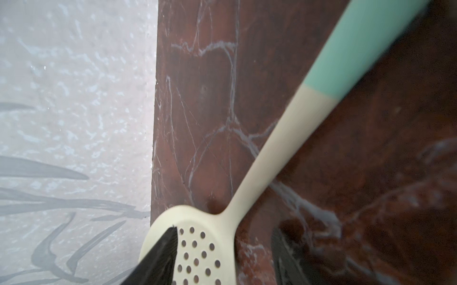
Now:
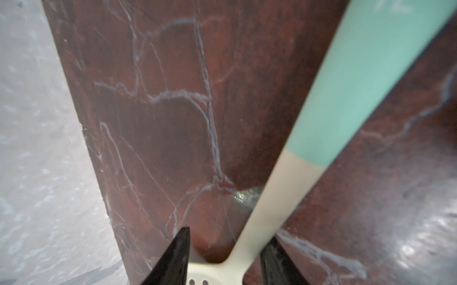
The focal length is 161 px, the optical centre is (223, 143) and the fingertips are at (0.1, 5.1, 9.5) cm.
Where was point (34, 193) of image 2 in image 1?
[116, 123]
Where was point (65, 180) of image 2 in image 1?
[135, 122]
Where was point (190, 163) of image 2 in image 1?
[213, 106]
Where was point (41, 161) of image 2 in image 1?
[126, 102]
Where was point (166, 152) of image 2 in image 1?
[200, 97]
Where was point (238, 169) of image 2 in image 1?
[245, 108]
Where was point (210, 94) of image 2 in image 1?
[237, 41]
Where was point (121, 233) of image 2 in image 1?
[156, 178]
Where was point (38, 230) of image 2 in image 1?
[110, 150]
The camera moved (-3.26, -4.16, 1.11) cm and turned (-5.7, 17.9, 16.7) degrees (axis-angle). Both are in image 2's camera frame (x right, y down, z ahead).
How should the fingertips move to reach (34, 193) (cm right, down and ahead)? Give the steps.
In image 1: (116, 123)
Lens distortion: small, but non-square pixels can throw off triangulation
Estimated depth ≈ 16.6 cm
Right of the camera ≈ -19.6 cm
Down from the camera ≈ 4.9 cm
Offset = (right, down, depth) - fingertips = (-19.6, 4.9, 16.6) - (0.1, 5.1, 9.5) = (-19.7, -0.2, 7.1) cm
Would the fingertips close on that exact spot? no
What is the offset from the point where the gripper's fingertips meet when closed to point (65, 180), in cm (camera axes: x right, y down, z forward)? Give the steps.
In image 1: (135, 122)
Lens distortion: small, but non-square pixels can throw off triangulation
Estimated depth ≈ 18.6 cm
Right of the camera ≈ -18.3 cm
Down from the camera ≈ 4.0 cm
Offset = (right, down, depth) - fingertips = (-18.3, 4.0, 18.6) - (0.1, 5.1, 9.5) = (-18.4, -1.1, 9.1) cm
Would the fingertips close on that exact spot? no
